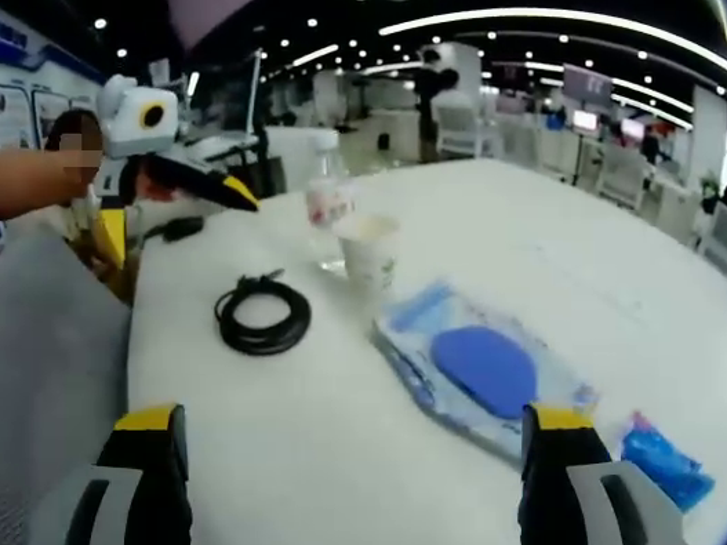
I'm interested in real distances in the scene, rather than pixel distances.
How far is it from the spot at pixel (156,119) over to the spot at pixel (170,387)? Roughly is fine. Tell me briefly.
Around 26 cm, point to point.
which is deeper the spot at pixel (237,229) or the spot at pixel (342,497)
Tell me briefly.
My answer is the spot at pixel (237,229).
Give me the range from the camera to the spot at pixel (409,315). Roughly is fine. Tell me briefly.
28 cm.
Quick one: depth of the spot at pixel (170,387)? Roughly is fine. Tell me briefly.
Roughly 22 cm from the viewpoint.
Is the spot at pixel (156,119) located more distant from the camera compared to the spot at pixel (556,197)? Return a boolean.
false
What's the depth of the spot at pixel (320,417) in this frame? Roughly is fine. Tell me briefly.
The spot at pixel (320,417) sits about 21 cm away.
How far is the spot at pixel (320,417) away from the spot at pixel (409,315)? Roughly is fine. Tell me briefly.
The distance is about 13 cm.
